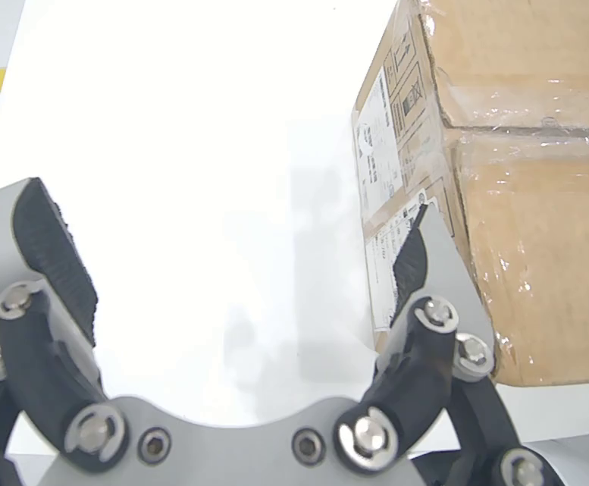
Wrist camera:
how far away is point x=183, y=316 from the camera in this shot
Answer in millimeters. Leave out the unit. 322
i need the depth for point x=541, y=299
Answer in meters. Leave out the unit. 0.174
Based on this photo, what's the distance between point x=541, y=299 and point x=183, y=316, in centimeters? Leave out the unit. 25.5
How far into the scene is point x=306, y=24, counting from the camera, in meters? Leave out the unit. 0.399
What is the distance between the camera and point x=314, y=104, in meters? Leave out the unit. 0.378
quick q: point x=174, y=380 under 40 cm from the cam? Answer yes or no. Yes.
